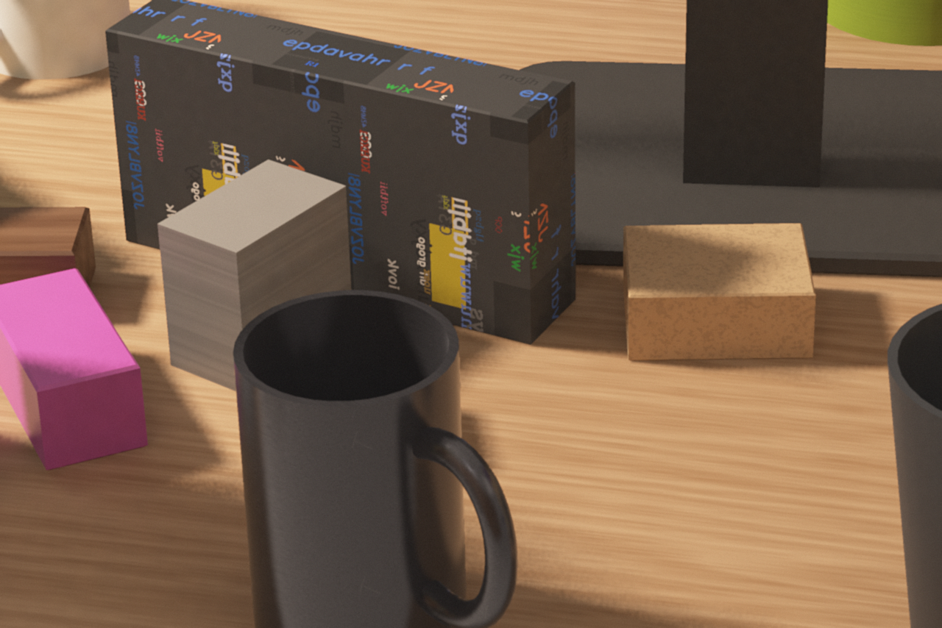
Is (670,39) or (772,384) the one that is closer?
(772,384)

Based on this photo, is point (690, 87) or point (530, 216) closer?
point (530, 216)

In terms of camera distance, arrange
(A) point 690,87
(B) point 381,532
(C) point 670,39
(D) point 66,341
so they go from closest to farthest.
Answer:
1. (B) point 381,532
2. (D) point 66,341
3. (A) point 690,87
4. (C) point 670,39

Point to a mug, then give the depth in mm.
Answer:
(363, 469), 806 mm

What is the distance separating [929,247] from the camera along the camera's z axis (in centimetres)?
105.2

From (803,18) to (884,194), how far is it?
0.08 m

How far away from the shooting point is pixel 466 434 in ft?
3.16

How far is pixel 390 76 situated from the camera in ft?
3.29

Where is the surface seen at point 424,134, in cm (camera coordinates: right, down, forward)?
(-1.7, -6.5, 99.3)

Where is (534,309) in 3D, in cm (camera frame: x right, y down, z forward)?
(2.4, -0.2, 101.0)

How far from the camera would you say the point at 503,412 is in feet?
3.20

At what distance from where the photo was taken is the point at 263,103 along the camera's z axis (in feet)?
3.36

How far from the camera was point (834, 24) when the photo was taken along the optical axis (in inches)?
49.35

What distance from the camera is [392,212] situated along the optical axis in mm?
1017

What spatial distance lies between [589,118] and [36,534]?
348mm

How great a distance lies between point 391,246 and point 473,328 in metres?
0.04

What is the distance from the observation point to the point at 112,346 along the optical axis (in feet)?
3.13

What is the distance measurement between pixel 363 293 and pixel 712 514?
0.499ft

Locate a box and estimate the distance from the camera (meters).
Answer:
[717,292], 0.990 meters
